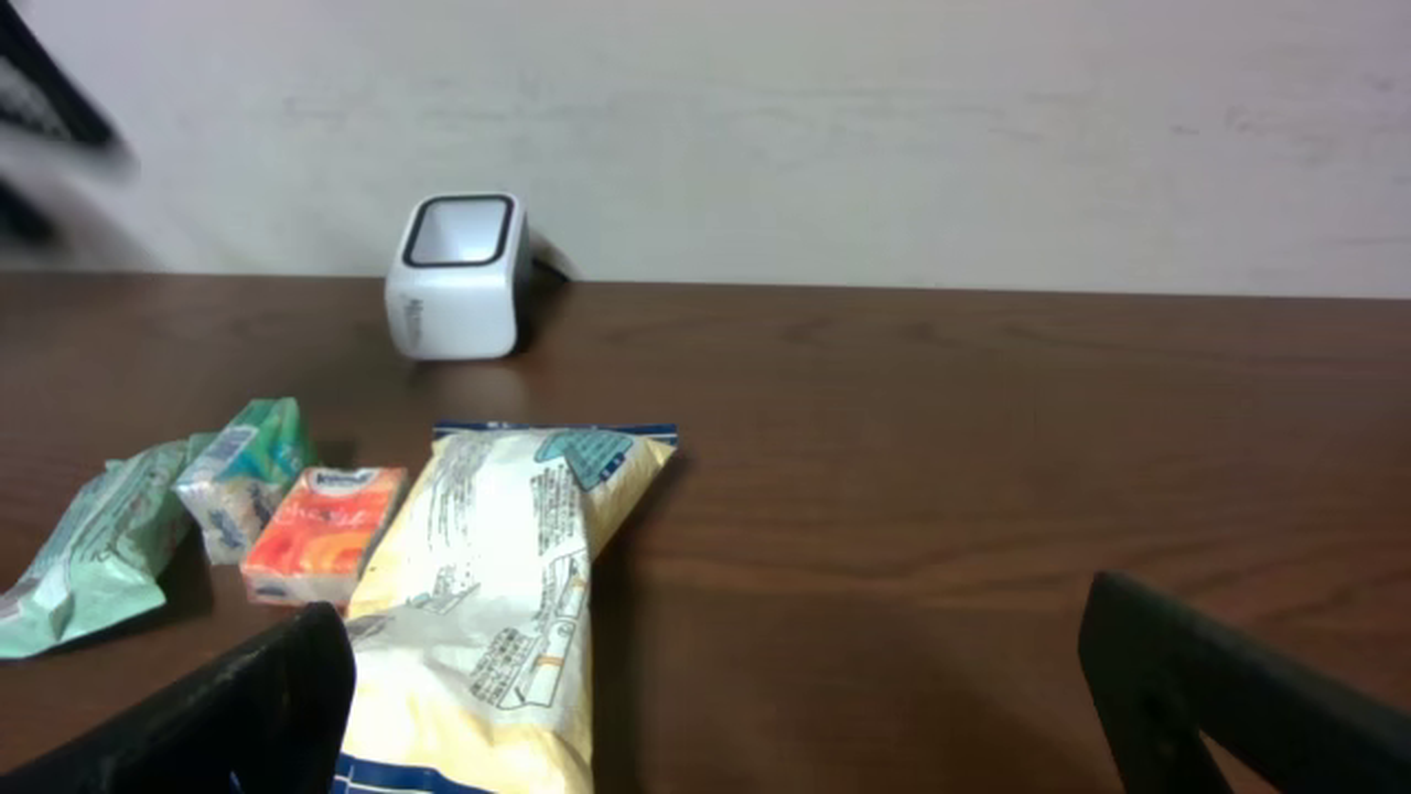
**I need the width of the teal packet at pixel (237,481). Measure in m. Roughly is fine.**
It measures about 0.04 m.

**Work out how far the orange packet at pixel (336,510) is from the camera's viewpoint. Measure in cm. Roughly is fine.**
About 33 cm from the camera.

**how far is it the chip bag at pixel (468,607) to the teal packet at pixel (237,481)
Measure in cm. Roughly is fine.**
Close to 14 cm.

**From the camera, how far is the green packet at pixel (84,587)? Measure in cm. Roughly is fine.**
Roughly 29 cm from the viewpoint.

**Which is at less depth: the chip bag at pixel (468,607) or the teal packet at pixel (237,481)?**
The chip bag is nearer.

